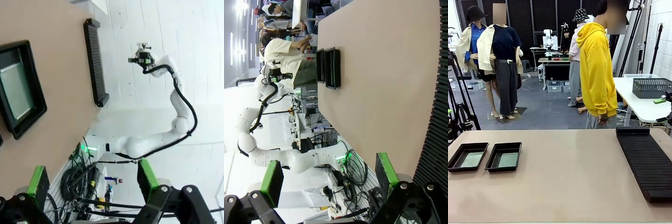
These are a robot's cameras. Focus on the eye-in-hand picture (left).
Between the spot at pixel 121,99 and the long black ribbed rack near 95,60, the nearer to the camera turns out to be the long black ribbed rack near 95,60.
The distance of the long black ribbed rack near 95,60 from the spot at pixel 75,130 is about 43 cm.
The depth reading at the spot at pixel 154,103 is 206 cm.
